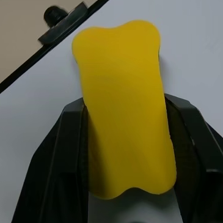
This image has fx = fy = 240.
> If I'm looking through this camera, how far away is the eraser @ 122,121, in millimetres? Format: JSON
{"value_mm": 85}
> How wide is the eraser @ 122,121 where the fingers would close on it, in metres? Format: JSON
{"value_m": 0.028}
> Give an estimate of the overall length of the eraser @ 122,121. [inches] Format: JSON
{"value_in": 2.4}
